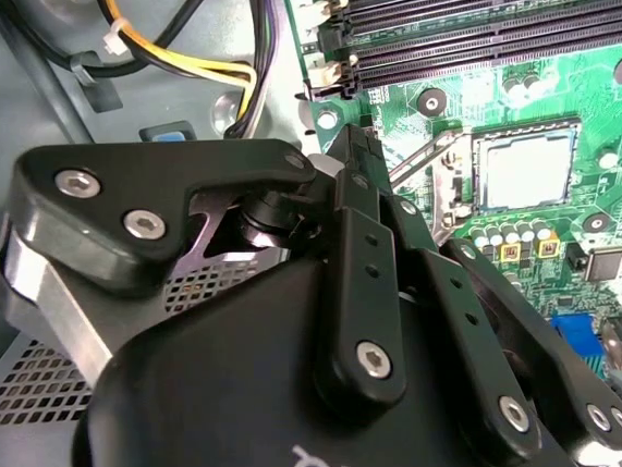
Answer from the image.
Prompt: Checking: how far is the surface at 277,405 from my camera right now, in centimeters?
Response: About 6 centimeters.

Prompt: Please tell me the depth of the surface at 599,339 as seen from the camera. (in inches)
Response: About 10 inches.

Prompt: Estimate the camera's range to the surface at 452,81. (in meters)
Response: About 0.17 meters.

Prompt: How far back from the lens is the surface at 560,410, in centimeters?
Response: About 9 centimeters.

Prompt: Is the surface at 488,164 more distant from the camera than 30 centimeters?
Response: No.

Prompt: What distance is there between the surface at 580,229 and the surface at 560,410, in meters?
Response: About 0.15 meters.

